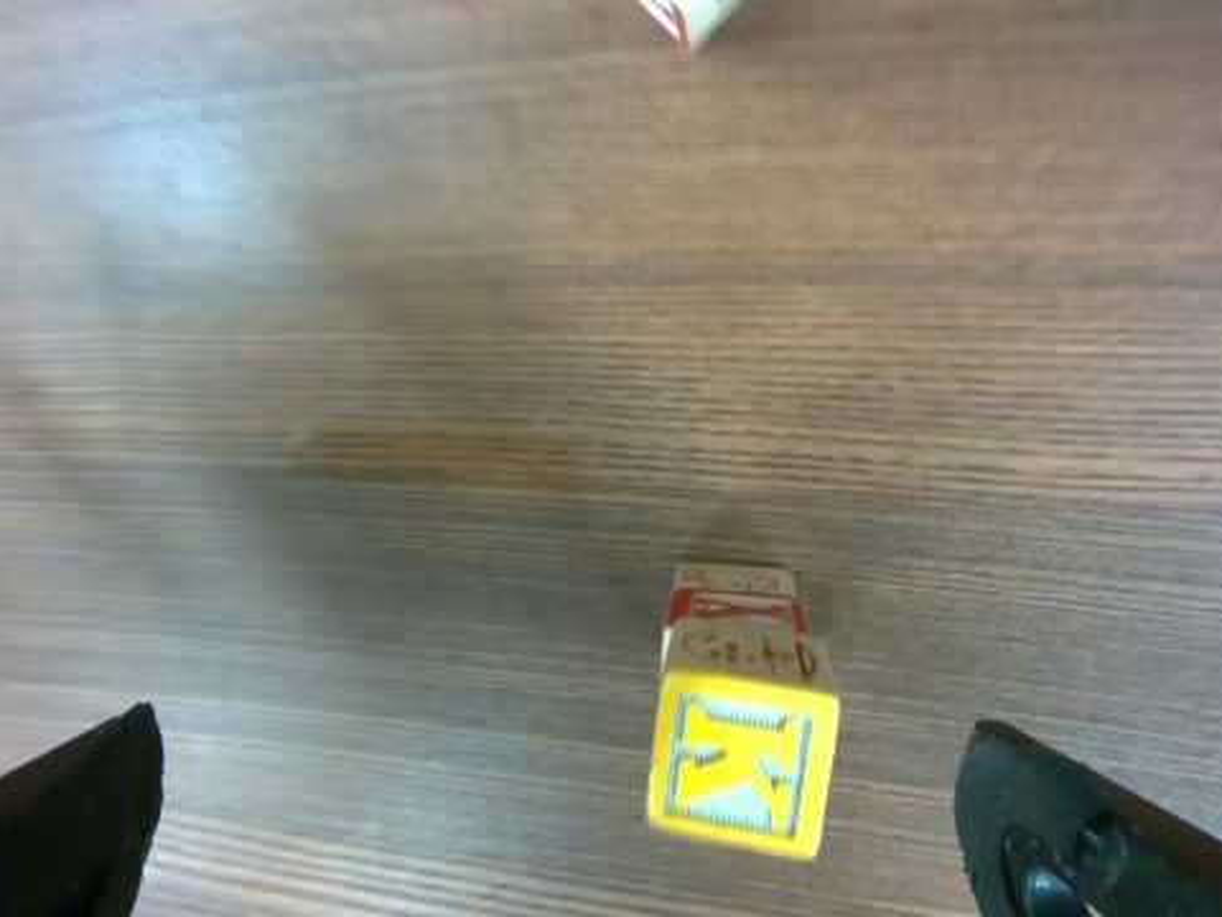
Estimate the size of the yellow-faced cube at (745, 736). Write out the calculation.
Physical size: about 3.7 cm
Edge pixels: (729, 845), (760, 636)
Size in pixels = sqrt((760 - 729)^2 + (845 - 636)^2) = 211 px
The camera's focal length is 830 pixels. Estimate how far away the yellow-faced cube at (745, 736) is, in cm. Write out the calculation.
Depth = focal length * physical size / size in pixels = 830 * 3.7 / 211 = 14.6 cm
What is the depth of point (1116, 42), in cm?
19.2
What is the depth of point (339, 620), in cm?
25.6
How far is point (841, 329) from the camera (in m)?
0.213
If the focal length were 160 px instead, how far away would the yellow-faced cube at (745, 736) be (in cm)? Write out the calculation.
Depth = focal length * physical size / size in pixels = 160 * 3.7 / 211 = 2.8 cm
